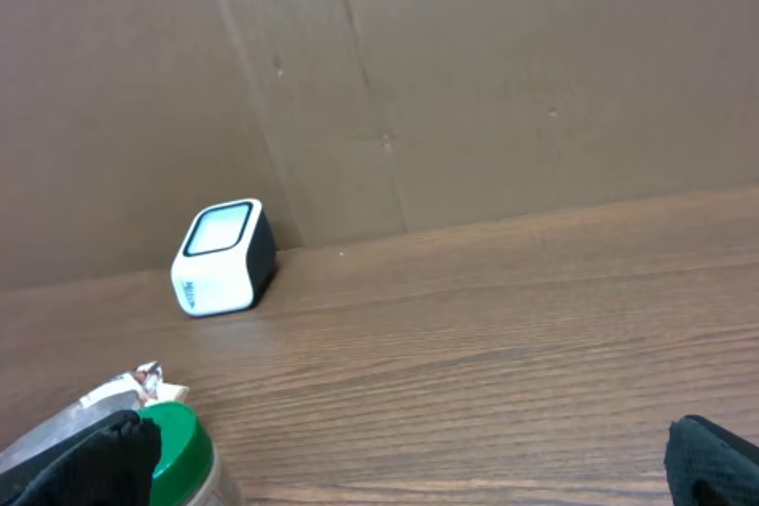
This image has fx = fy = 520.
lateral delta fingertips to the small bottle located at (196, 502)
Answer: left by 0.112 m
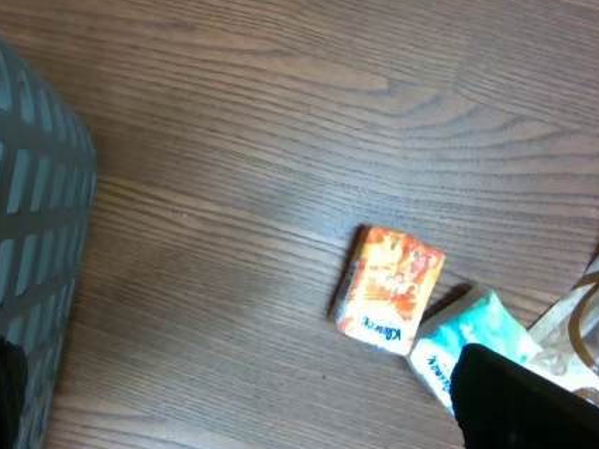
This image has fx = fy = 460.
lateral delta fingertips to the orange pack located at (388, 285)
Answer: right by 0.103 m
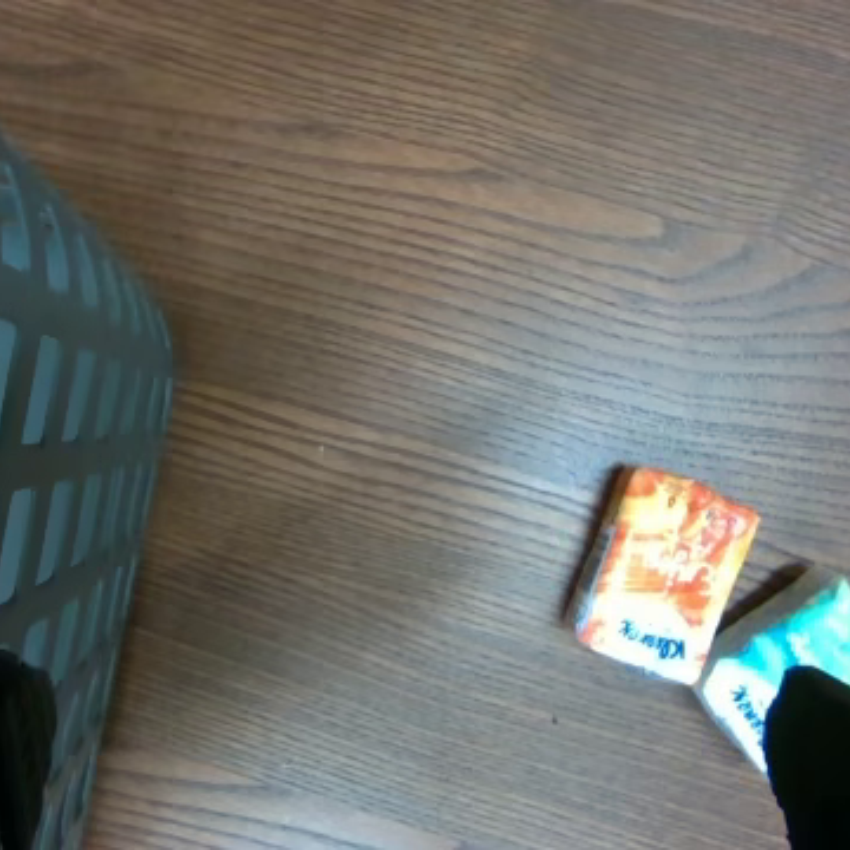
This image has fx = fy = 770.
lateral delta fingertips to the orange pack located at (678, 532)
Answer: right by 0.110 m
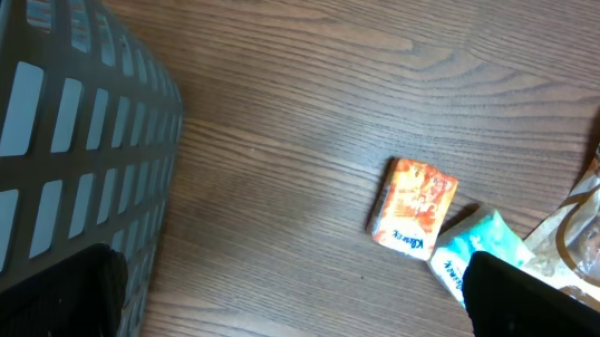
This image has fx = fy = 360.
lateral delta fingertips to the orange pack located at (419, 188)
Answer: right by 0.109 m
